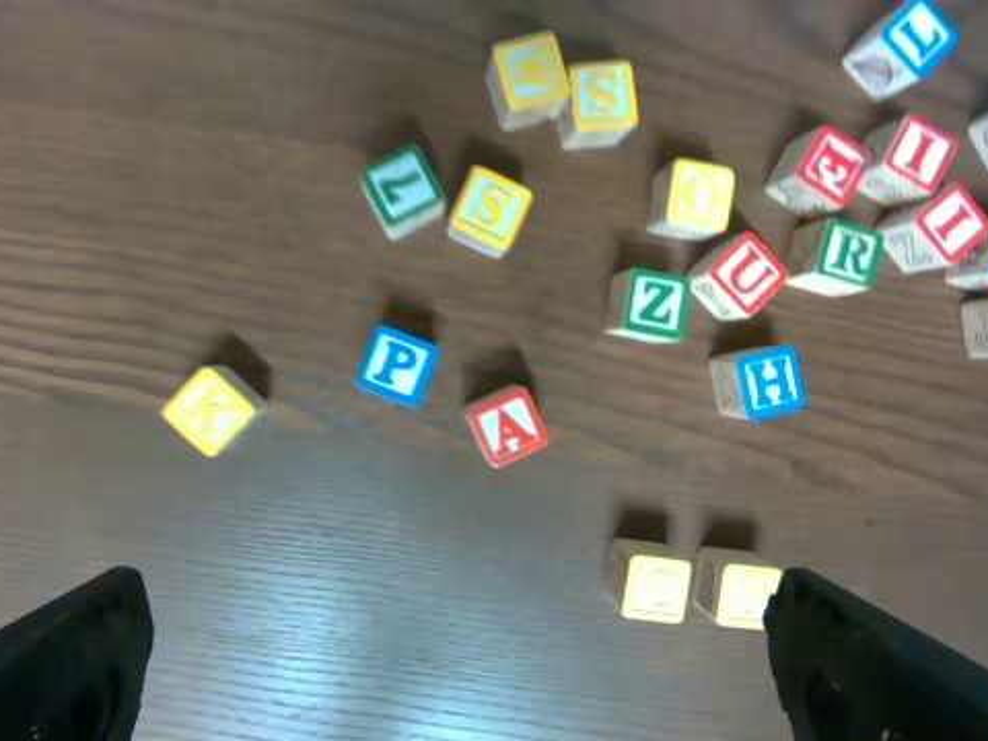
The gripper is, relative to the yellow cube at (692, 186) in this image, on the left.
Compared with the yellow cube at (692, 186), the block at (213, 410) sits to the left in the photo.
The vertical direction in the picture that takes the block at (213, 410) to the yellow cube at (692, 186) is up.
